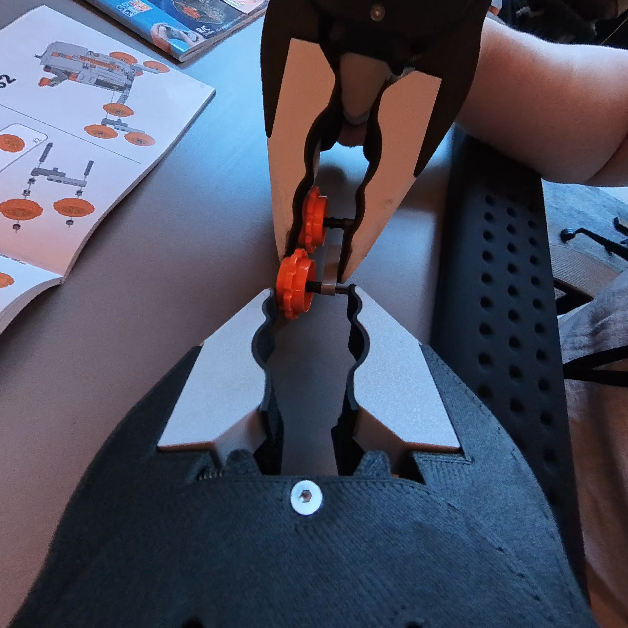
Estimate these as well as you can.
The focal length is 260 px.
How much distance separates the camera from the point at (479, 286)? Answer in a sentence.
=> The camera is separated from the point at (479, 286) by 189 millimetres.
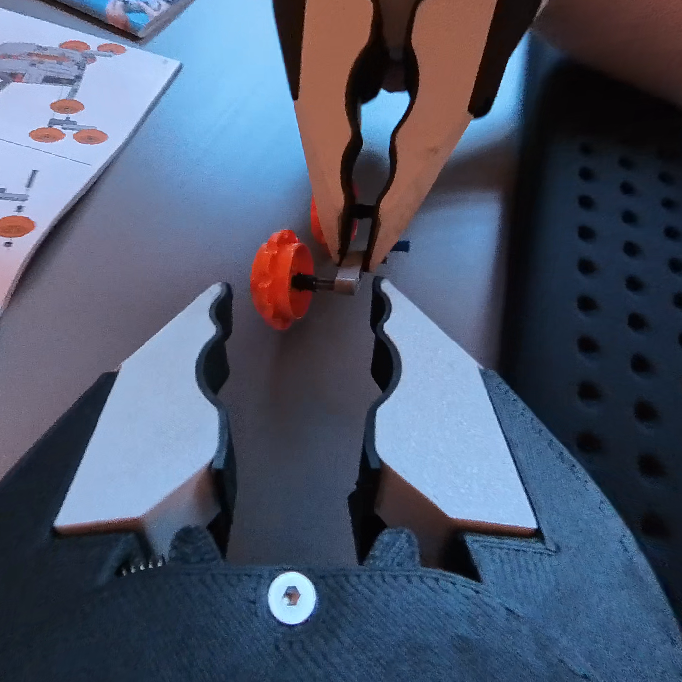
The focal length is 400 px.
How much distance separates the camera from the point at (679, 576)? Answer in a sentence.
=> The camera is separated from the point at (679, 576) by 151 millimetres.
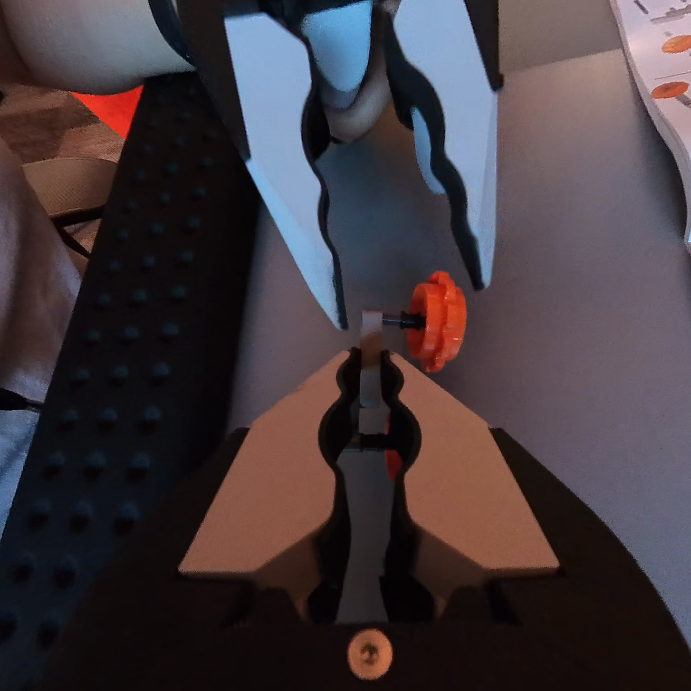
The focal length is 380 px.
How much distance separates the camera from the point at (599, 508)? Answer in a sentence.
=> The camera is separated from the point at (599, 508) by 131 millimetres.
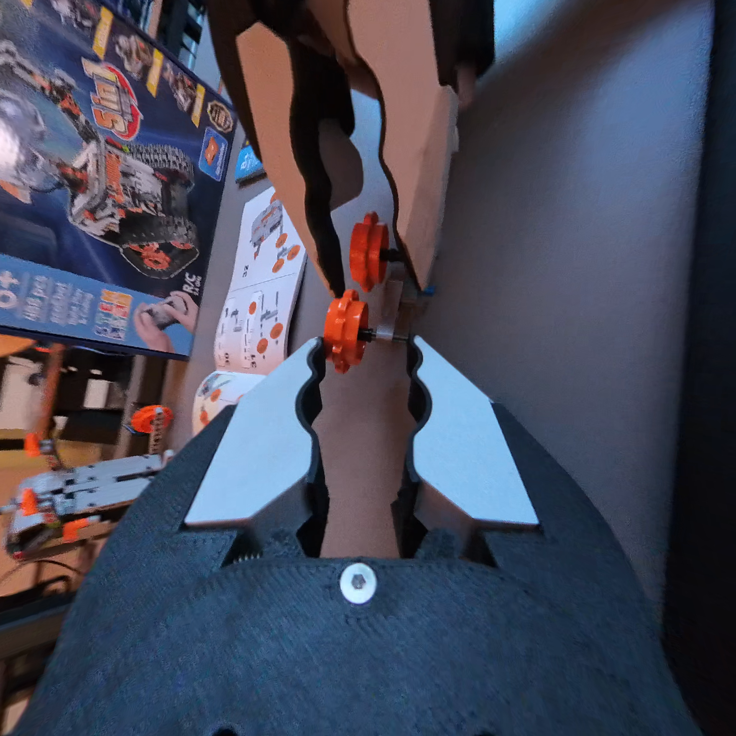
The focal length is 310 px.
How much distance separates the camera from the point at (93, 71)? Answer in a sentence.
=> The camera is separated from the point at (93, 71) by 286 millimetres.
